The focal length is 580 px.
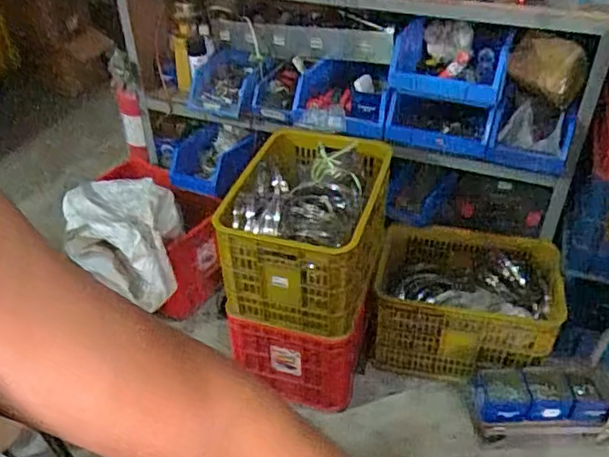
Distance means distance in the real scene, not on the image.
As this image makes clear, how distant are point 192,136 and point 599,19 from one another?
133.8 cm

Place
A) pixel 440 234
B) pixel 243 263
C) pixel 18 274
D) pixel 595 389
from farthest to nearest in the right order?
pixel 440 234 → pixel 595 389 → pixel 243 263 → pixel 18 274

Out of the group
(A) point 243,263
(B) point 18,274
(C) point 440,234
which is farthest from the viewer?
(C) point 440,234

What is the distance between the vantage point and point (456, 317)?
1.686 m

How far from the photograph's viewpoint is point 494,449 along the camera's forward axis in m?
1.659

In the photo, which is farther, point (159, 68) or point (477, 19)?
point (159, 68)

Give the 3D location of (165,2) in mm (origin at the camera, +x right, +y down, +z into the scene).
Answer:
(-449, -731, 1886)

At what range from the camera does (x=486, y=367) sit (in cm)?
175.3

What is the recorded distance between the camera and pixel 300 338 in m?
1.618

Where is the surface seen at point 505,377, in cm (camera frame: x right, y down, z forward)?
(59.7, 44.4, 173.3)

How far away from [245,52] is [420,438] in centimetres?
140.5

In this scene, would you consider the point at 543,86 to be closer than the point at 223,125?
Yes

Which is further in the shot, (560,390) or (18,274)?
(560,390)

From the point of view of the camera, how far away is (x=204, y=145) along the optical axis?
6.869ft

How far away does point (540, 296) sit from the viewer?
1.780 metres

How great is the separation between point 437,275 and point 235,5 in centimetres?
110.6

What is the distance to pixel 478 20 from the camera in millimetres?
1538

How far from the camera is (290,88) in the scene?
6.114 feet

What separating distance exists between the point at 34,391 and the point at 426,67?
1.663m

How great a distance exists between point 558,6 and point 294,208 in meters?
0.804

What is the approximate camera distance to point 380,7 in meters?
1.630

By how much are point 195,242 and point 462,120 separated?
0.958 m

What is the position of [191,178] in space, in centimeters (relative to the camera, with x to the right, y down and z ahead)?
(-41.7, -18.4, 215.6)
